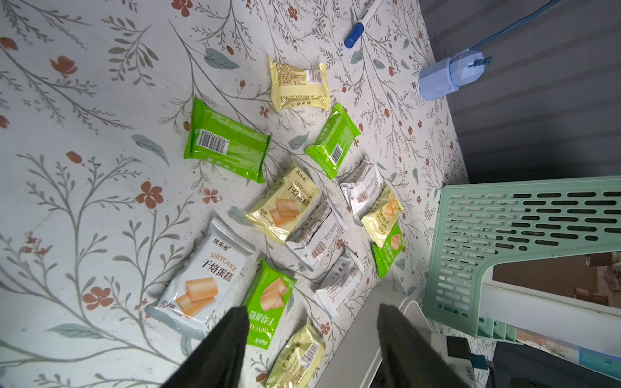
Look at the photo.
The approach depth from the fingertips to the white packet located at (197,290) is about 7.1 cm.
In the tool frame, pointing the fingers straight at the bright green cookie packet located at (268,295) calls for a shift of 4.3 cm to the left and 10.2 cm down.
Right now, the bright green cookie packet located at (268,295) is 14.6 cm from the gripper tips.
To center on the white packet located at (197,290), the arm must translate left.
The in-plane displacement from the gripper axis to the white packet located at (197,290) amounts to 9.8 cm to the left and 6.8 cm down.
